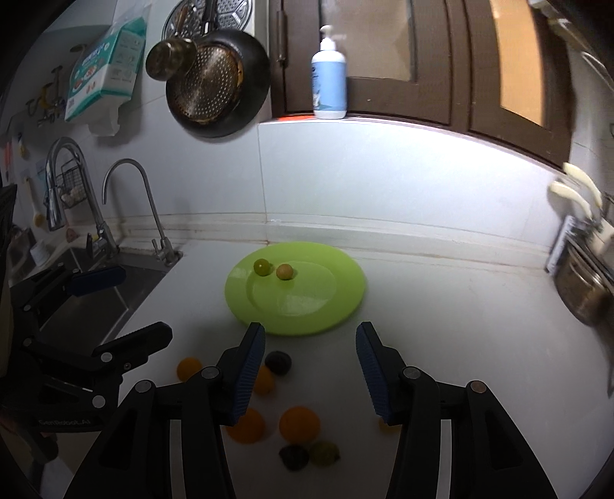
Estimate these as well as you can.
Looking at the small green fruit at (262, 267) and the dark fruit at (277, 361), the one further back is the small green fruit.
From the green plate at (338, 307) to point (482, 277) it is 0.315 meters.
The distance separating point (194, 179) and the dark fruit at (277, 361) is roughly 0.421 meters.
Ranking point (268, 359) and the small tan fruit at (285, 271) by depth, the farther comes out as the small tan fruit at (285, 271).
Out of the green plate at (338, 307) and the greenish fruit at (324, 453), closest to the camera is the greenish fruit.
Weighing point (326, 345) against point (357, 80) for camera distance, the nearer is point (326, 345).
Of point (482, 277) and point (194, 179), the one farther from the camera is point (194, 179).
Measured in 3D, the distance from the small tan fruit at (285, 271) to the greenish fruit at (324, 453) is 0.278 meters.
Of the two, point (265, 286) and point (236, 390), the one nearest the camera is point (236, 390).
